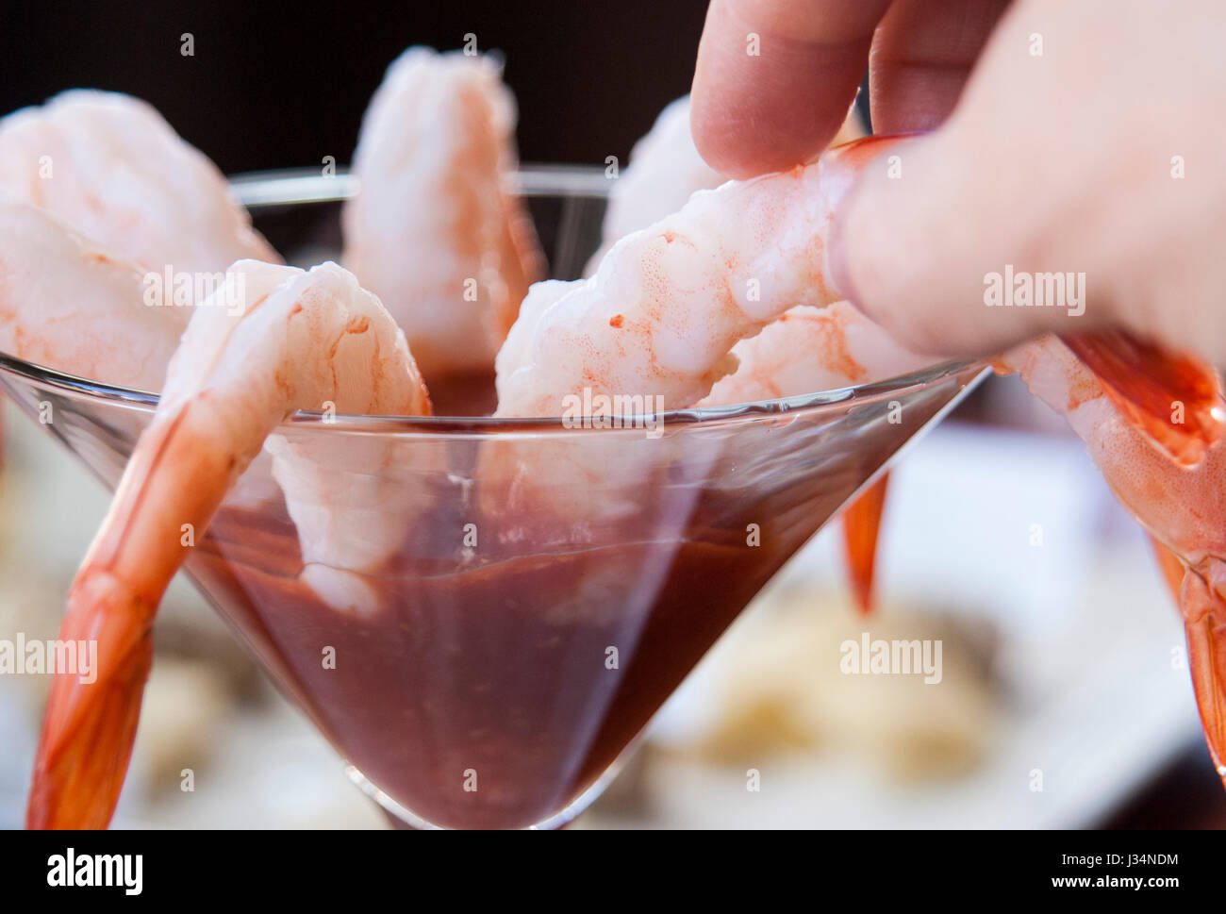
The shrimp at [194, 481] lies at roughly 20 centimetres from the camera.
